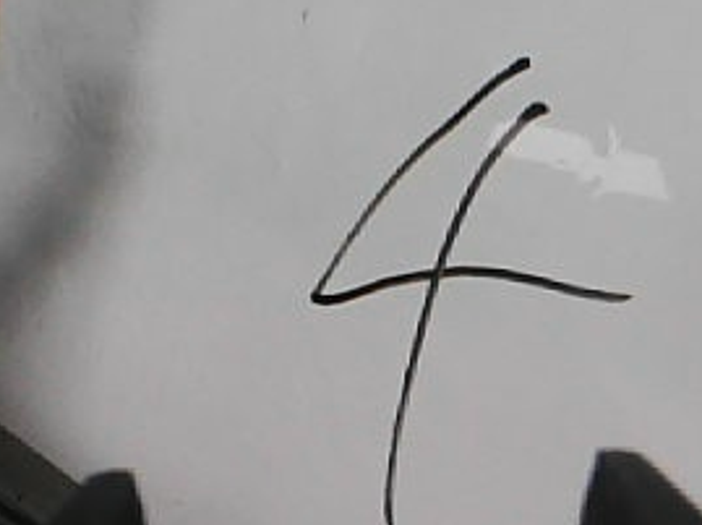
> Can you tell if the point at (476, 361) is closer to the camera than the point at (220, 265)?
Yes.
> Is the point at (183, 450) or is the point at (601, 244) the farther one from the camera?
The point at (183, 450).
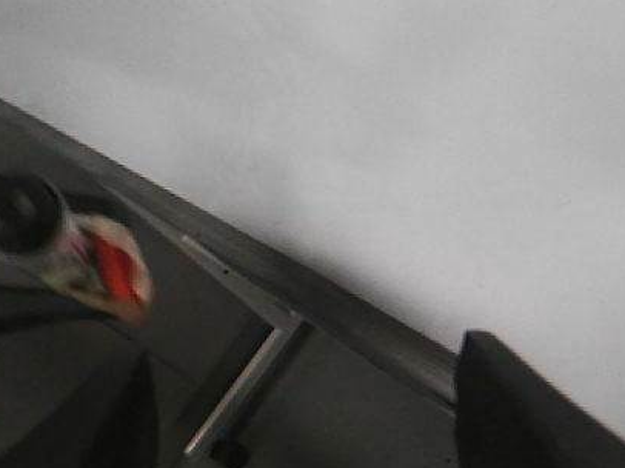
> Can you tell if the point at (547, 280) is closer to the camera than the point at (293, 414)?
Yes.
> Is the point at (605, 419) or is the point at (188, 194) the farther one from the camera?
The point at (188, 194).
